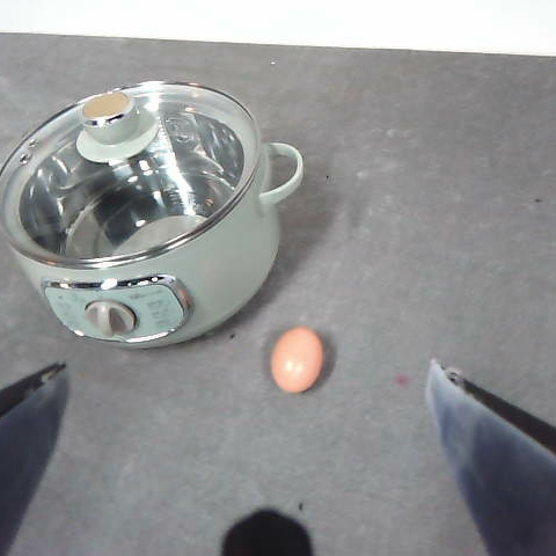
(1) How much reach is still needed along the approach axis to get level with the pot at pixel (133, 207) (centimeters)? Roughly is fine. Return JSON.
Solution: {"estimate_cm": 42}
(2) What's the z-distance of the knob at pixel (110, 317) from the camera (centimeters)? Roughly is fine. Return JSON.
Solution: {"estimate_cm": 41}
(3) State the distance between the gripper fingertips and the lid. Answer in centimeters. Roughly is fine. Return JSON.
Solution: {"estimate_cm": 44}
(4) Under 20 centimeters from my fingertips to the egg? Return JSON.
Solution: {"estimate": false}
